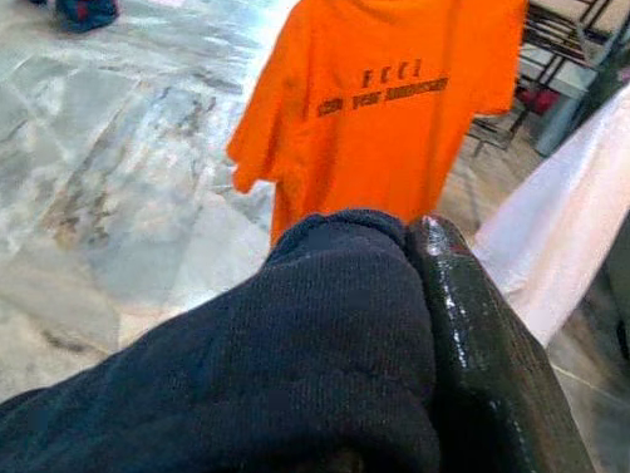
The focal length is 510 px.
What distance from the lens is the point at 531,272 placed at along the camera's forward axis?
665 millimetres

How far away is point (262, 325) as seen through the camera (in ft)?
0.223

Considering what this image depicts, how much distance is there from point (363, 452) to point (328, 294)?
2.6 cm

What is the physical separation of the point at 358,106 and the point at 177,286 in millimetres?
586

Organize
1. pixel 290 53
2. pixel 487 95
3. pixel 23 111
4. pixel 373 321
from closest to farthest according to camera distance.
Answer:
pixel 373 321
pixel 290 53
pixel 487 95
pixel 23 111

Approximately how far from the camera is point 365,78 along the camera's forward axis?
674 millimetres

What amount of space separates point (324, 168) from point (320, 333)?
2.305 ft

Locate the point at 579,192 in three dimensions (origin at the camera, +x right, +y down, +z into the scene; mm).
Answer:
(334, -55, 618)

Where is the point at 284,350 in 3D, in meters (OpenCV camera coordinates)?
(-0.004, 0.015, 0.067)

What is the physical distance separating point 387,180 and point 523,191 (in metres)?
0.256

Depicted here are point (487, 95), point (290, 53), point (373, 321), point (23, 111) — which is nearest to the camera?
point (373, 321)

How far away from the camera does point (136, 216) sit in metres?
1.187

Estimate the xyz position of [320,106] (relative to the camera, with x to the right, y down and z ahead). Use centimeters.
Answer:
(0.8, -17.1, 66.1)

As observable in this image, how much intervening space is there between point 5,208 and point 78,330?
35.4 cm

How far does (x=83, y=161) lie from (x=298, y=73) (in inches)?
34.04

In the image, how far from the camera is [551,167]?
2.015 ft

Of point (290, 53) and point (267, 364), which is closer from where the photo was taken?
point (267, 364)

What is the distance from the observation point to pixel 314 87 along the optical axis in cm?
62.9

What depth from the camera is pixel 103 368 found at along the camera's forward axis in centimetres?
10.0

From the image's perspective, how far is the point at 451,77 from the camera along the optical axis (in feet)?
2.490

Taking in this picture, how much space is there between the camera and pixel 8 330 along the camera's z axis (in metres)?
0.940

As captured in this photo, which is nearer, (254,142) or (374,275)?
(374,275)
